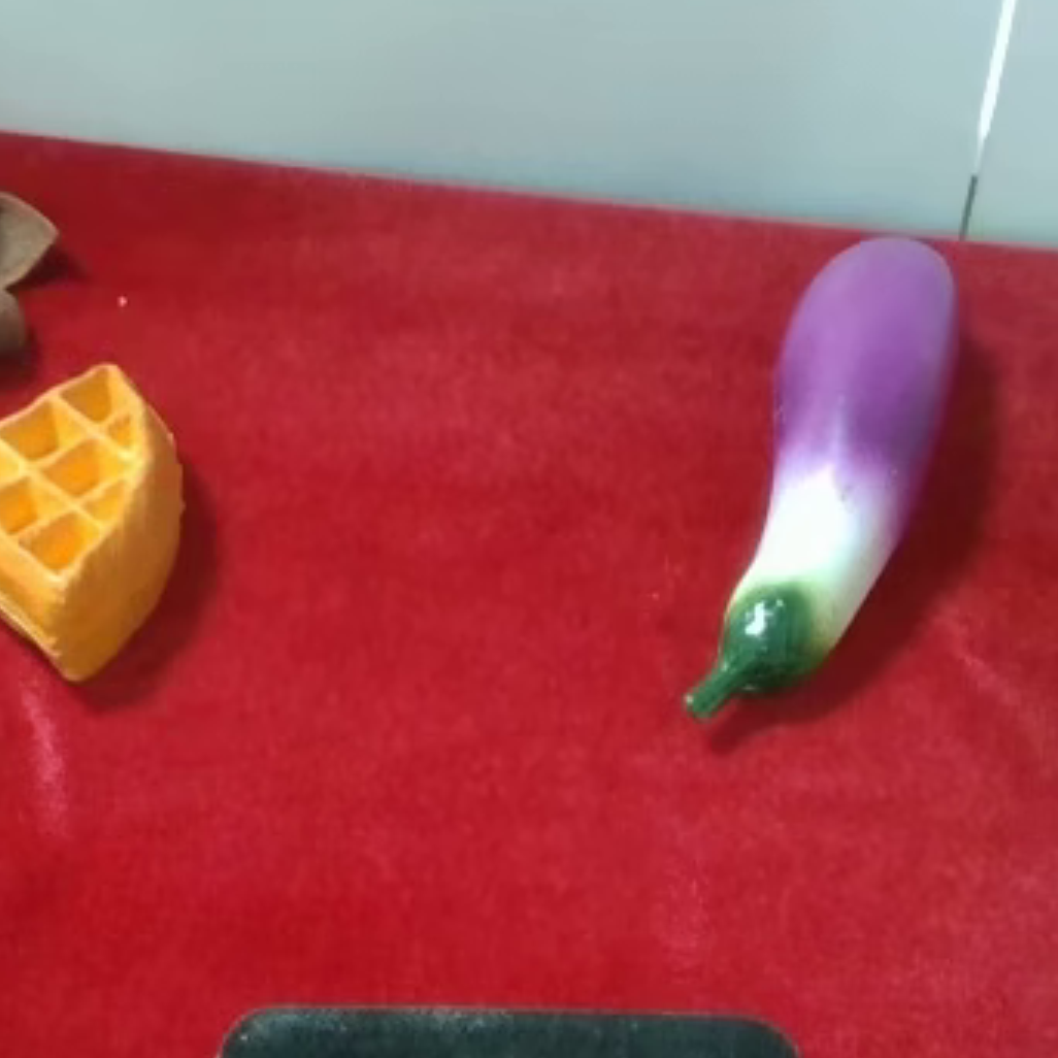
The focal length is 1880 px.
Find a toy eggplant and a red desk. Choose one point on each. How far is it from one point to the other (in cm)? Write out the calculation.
Toy eggplant: pixel (842, 453), depth ≈ 51.8 cm
Red desk: pixel (447, 719), depth ≈ 51.0 cm
Difference across the image ≈ 13.1 cm
Depth difference = 51.8 − 51.0 = 0.8 cm
Straight-line distance = √(difference across the image² + depth difference²) = √(13.1² + 0.8²) = 13.1 cm
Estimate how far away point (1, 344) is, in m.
0.617
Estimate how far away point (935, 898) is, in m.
0.465
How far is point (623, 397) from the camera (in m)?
0.599
